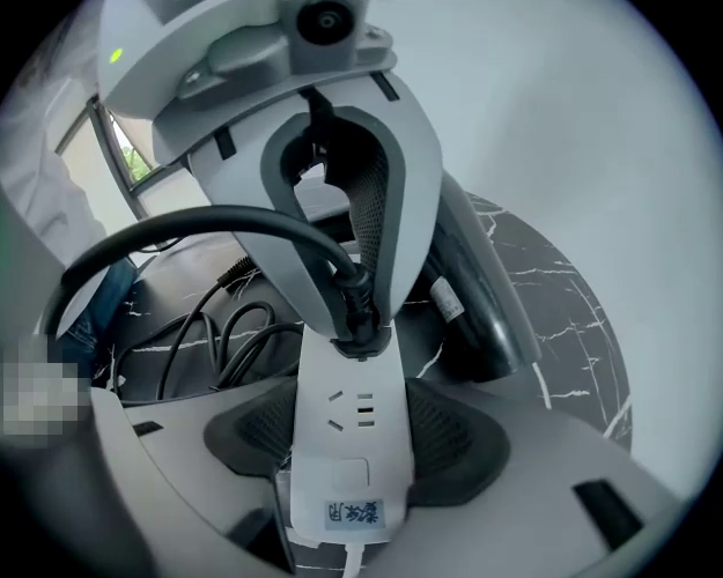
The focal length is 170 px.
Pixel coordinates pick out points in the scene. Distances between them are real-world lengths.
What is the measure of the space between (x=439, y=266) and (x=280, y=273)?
9.8 centimetres

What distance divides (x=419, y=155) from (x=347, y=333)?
95 mm

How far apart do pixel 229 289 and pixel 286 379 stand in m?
0.153

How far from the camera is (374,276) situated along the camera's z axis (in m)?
0.092

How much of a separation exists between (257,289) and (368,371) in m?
0.145

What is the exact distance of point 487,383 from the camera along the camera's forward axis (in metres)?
0.103

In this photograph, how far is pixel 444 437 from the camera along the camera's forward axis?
0.128 ft

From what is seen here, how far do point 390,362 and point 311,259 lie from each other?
0.192 feet

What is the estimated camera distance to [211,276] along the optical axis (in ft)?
0.588

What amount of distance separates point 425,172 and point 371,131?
0.033 m

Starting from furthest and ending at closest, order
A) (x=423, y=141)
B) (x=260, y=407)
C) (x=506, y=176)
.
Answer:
(x=506, y=176), (x=423, y=141), (x=260, y=407)

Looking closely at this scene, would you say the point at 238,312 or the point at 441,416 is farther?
the point at 238,312

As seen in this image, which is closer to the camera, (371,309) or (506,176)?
(371,309)

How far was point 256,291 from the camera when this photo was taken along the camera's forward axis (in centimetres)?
15.9

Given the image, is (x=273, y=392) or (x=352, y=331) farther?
(x=352, y=331)

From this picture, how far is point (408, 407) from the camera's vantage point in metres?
0.062

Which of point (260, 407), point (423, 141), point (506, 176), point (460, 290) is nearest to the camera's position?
point (260, 407)

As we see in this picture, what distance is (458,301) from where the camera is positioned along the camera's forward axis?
103 millimetres

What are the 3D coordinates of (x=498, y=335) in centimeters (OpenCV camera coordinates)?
(7.8, 2.7, 8.4)

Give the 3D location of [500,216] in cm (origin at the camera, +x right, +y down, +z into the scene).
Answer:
(25.9, -13.4, 26.3)

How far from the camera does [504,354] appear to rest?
78 mm

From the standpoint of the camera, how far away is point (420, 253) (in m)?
0.091

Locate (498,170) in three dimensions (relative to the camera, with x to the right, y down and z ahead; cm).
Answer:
(33.1, -28.5, 31.1)
